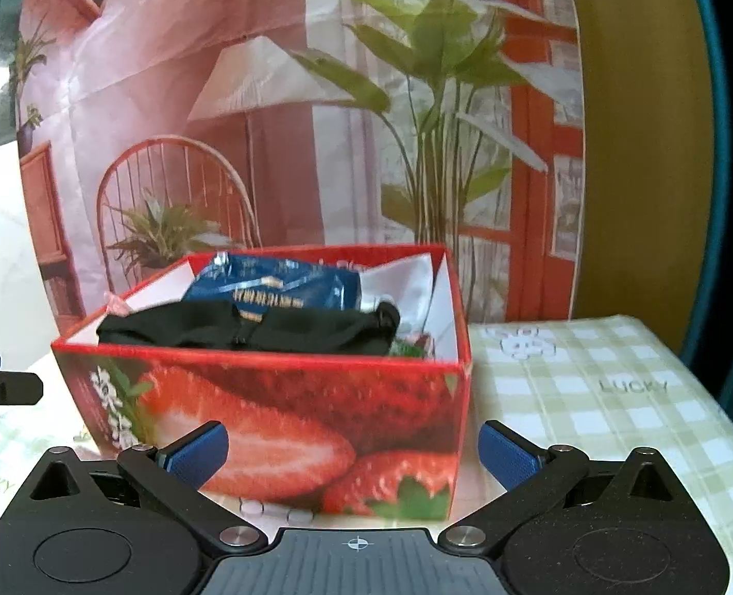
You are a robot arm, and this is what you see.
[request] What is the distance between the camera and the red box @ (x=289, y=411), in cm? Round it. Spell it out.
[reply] Twenty centimetres.
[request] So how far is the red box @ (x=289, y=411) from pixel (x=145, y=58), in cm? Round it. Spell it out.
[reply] Seventy-one centimetres.
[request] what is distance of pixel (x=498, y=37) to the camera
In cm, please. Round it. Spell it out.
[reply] Forty-two centimetres.
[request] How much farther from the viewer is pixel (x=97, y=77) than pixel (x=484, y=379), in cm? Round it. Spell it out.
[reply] Seventeen centimetres.
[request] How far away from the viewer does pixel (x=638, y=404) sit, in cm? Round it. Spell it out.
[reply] Thirty-one centimetres.
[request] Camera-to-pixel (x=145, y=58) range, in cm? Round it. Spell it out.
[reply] Fifty-three centimetres.
